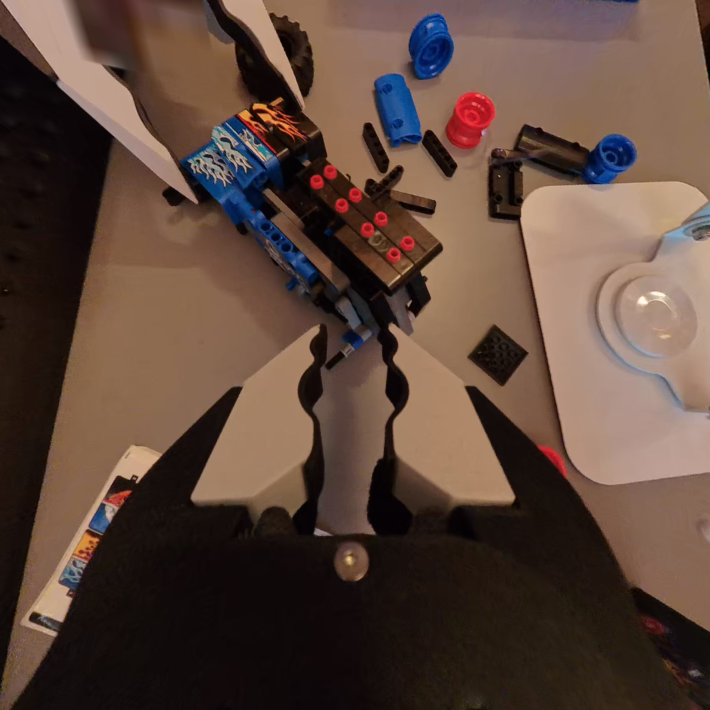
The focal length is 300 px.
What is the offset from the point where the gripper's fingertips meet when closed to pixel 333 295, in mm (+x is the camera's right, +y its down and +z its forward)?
(-13, -20, 20)

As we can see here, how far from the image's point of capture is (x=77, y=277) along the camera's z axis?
0.197 meters

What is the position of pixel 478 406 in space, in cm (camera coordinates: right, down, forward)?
(3.6, 1.5, 8.7)

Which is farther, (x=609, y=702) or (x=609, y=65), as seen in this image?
(x=609, y=65)

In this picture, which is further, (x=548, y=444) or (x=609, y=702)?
(x=548, y=444)

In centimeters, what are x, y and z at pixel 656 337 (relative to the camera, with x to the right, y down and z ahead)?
(21.7, -1.2, 21.4)

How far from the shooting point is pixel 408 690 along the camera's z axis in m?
0.037

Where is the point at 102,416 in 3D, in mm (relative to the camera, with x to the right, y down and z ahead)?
(-159, 39, 188)

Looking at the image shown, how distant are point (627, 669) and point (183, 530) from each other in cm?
7.3

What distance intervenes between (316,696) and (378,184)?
252 millimetres

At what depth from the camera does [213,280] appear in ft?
0.684

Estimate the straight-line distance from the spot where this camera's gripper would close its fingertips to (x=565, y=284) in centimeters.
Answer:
17.9

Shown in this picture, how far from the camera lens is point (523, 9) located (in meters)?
0.270

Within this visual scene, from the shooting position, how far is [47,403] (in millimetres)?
181

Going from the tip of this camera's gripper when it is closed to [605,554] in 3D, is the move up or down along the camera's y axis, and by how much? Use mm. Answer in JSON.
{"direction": "down", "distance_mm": 51}

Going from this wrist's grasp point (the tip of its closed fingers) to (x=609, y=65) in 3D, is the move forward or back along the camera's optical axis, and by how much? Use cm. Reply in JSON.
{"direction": "forward", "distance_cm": 11.4}

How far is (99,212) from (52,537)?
0.210m

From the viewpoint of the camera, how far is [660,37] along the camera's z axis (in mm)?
277

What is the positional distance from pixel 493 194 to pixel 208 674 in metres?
0.284

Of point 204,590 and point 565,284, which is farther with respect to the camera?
point 565,284

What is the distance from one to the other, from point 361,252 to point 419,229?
0.090 ft

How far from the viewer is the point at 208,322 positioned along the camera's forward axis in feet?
0.668

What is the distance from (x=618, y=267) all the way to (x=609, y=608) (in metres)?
0.269

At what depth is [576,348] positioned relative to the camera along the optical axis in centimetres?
21.8

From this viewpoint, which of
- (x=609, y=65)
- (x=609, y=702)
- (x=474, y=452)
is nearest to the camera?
(x=609, y=702)

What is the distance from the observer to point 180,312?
203 millimetres

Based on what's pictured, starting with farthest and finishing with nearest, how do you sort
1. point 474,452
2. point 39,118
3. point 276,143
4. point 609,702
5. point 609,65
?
1. point 609,65
2. point 39,118
3. point 276,143
4. point 474,452
5. point 609,702
